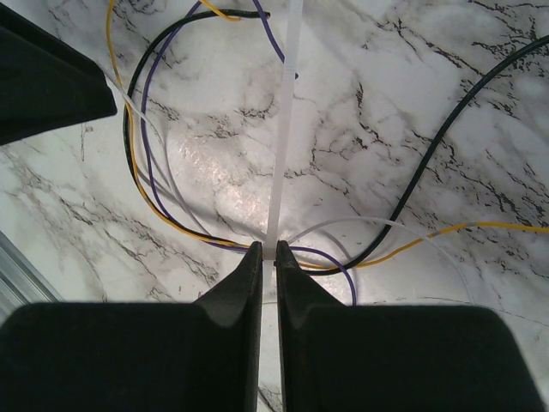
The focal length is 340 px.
The surface at [461, 279] is less than 8 centimetres from camera, true? Answer yes or no.
Answer:
no
How far back from the lens is the surface at [103, 275]? Give it in centimeters. Leave out the unit.
Answer:
23
Need the farther of the surface at [114, 181] and the surface at [442, 36] from the camera.
Answer:
surface at [114, 181]
What is the distance between the camera and the surface at [304, 207]? Give it in centimeters. Leave out the unit.
Answer:
17
I need the depth offset of the surface at [134, 90] relative to the surface at [298, 106], please. Give it in centimeters. Leave out the unit.
Answer:
3
What's the length of the vector from the surface at [134, 90] to the surface at [103, 275]? Give it in centimeters. Leave out the unit.
Answer:
13
